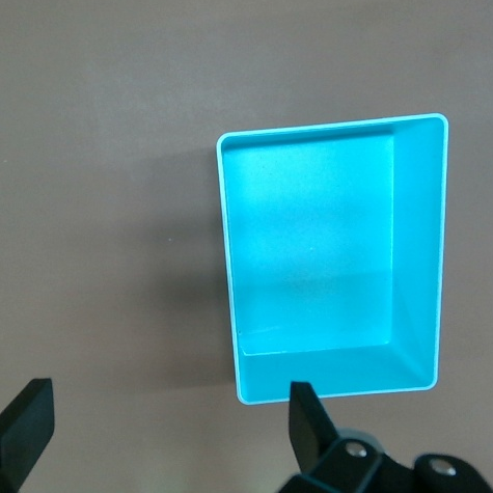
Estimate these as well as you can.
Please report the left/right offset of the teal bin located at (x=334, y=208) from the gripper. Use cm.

right 19.0

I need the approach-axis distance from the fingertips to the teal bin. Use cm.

37.6

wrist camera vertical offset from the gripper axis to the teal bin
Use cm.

up 6.6

